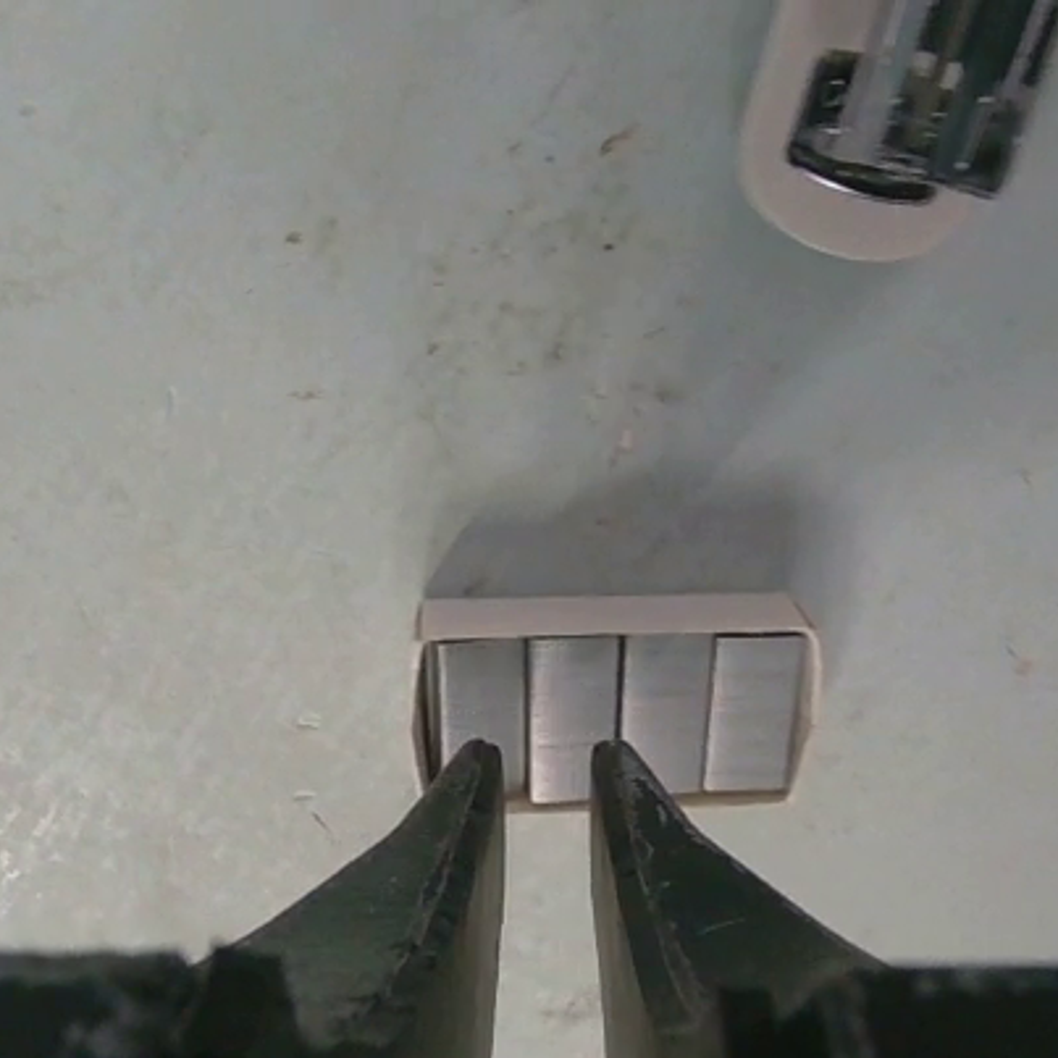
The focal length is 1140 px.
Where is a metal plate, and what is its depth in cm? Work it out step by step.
Position in the image: (573, 662)
Opposite edges: (531, 719), (615, 719)
Apparent size = 615 - 531 = 84 px
Physical size ≈ 1.2 cm
Depth = focal length × physical size / apparent size = 1140 × 1.2 / 84 = 16.3 cm
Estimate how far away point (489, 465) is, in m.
0.157
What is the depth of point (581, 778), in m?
0.167
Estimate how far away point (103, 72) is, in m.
0.132
